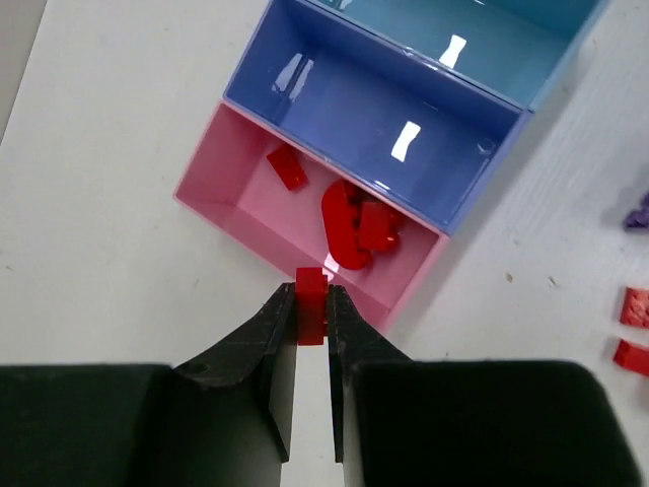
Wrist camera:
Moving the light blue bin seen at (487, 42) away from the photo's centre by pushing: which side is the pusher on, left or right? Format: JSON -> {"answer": "left"}
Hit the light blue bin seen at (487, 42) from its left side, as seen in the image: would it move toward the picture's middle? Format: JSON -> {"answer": "no"}
